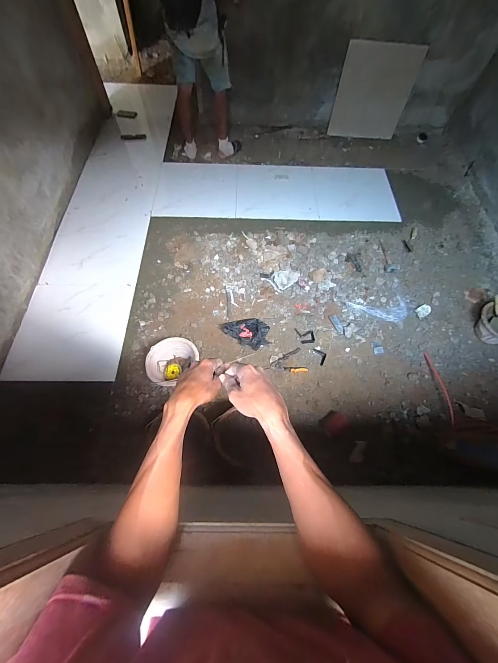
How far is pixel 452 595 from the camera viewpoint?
0.806ft

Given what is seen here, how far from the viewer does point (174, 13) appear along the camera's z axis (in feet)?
4.88

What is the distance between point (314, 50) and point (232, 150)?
84.0 centimetres

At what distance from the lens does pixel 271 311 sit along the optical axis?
165.6 cm

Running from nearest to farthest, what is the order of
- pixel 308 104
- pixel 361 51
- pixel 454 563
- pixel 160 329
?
pixel 454 563 → pixel 160 329 → pixel 361 51 → pixel 308 104

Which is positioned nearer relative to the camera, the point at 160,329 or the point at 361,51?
the point at 160,329

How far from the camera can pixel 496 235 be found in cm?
187.6

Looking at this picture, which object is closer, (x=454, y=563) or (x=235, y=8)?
(x=454, y=563)

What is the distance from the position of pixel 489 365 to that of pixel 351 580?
175.8cm

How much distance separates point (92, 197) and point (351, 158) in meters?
2.00

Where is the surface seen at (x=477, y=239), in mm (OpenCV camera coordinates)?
(1543, -623, 1868)

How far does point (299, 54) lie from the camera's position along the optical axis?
1964 mm

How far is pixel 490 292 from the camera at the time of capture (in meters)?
1.67

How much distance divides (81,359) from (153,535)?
132.3 centimetres

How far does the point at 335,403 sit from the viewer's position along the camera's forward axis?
55.39 inches

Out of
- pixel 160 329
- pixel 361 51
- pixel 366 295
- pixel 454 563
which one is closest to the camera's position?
pixel 454 563

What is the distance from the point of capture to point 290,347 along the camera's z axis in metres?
1.56

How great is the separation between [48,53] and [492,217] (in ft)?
9.79

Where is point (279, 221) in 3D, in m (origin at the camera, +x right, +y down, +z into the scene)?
(0.209, -0.766, 1.915)

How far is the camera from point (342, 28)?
184.3 centimetres

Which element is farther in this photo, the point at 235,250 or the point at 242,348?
the point at 235,250

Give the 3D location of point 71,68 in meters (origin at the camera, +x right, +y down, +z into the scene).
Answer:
(-1.147, -1.700, 1.791)

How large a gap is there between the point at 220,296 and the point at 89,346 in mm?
771
